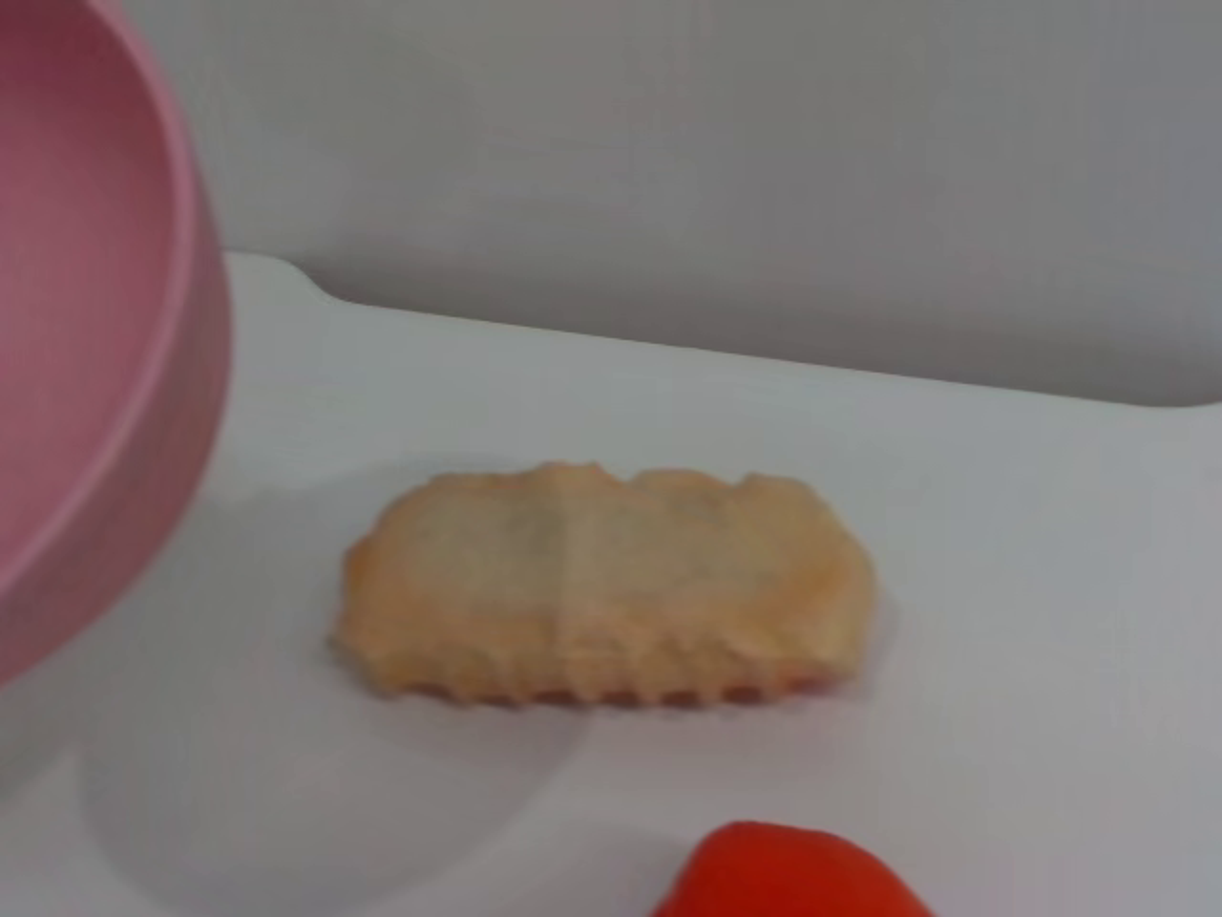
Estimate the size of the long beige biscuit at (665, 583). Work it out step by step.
Real span ≈ 13.7 cm
Opposite edges: (346, 583), (873, 583)
Apparent span = 873 − 346 = 527 px
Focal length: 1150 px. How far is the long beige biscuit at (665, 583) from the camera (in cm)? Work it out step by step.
Depth = focal length × real span / apparent span = 1150 × 13.7 / 527 = 29.9 cm
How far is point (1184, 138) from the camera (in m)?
0.333
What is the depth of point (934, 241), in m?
0.382
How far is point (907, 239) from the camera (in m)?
0.384
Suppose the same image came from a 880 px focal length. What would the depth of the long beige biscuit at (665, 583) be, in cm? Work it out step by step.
Depth = focal length × real span / apparent span = 880 × 13.7 / 527 = 22.9 cm
